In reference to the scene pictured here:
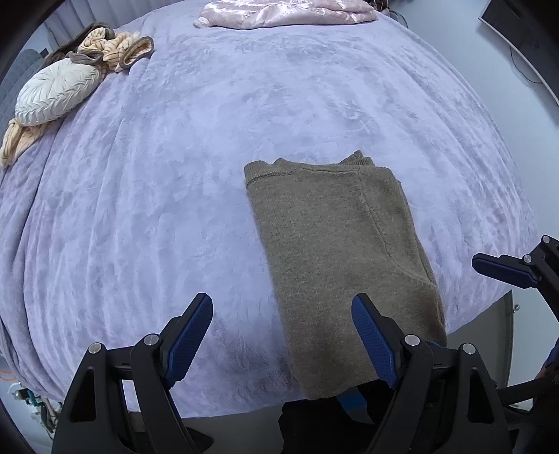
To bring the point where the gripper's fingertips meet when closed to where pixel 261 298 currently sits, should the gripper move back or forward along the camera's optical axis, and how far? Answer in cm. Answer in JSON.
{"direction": "forward", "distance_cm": 13.1}

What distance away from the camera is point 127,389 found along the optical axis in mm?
218

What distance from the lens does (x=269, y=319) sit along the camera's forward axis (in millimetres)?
255

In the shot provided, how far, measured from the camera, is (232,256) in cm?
27.6

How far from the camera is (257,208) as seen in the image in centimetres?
28.8

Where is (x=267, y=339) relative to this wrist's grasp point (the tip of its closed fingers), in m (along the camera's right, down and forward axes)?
(-0.018, 0.092, 0.118)

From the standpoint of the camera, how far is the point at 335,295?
0.799 feet

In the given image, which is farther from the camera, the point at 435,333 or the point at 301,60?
the point at 301,60

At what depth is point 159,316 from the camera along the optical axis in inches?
9.95

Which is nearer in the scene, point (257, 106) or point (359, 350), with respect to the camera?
point (359, 350)

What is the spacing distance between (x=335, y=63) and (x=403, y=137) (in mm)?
261

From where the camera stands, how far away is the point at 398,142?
336 millimetres

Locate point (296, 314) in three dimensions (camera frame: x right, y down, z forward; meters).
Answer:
(0.018, 0.090, 0.244)

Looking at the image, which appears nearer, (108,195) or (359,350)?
(359,350)

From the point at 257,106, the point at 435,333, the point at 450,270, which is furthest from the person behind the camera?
the point at 257,106

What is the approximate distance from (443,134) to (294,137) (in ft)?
1.21

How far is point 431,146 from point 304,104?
28.0 cm

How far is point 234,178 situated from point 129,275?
22.8 centimetres

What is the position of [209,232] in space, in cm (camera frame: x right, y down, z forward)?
(-9.8, -0.8, 28.6)

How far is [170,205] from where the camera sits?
0.30 meters

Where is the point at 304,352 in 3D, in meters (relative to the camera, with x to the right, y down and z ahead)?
(0.028, 0.137, 0.232)

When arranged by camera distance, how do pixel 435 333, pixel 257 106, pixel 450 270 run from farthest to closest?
1. pixel 257 106
2. pixel 450 270
3. pixel 435 333

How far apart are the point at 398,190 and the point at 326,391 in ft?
0.94

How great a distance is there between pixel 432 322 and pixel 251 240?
268mm

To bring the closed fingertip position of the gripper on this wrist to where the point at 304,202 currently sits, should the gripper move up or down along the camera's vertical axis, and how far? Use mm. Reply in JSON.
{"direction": "up", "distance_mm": 81}

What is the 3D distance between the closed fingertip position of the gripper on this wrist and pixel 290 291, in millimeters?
125

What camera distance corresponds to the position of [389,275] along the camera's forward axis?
9.71 inches
